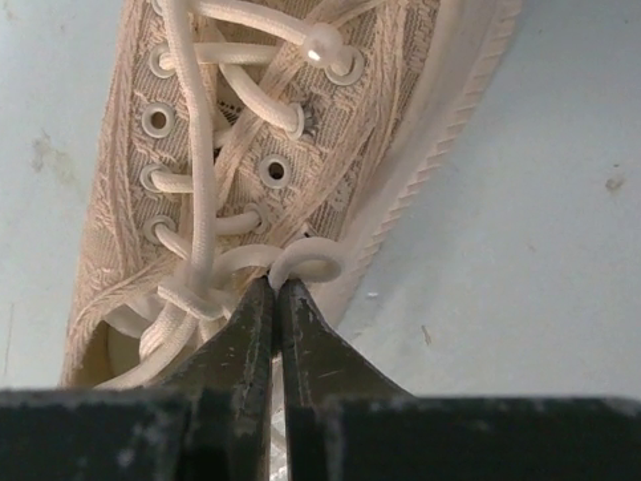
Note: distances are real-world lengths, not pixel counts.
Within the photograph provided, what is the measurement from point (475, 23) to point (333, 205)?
5.4 centimetres

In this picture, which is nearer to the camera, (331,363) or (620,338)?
(331,363)

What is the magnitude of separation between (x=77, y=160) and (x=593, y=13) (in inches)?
7.84

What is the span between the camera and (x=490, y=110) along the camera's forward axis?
6.70 inches

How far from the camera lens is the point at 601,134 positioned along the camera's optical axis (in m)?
0.16

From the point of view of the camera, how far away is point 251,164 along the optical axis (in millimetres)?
143

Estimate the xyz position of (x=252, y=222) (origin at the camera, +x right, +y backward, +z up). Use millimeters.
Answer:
(-18, -147, 5)

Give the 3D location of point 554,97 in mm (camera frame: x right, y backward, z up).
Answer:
(65, -163, 40)

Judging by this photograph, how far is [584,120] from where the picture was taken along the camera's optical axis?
6.38 inches

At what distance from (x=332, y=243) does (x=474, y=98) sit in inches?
2.34

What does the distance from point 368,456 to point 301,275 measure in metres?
0.11

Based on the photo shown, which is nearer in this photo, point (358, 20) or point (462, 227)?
point (358, 20)

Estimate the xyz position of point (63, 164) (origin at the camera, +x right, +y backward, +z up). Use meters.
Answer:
(-0.114, -0.245, 0.034)

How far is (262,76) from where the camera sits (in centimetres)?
13.7

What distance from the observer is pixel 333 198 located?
14.1cm

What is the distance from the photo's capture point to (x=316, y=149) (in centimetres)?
13.7

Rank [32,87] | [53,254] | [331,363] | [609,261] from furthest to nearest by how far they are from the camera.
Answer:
[53,254]
[32,87]
[609,261]
[331,363]

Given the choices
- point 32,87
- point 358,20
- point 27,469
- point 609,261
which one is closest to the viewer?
point 27,469

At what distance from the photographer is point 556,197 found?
0.17 meters

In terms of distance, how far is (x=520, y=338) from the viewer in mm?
192

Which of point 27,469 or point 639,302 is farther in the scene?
point 639,302

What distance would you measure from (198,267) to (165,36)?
0.192 ft

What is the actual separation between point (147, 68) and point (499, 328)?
0.14 m
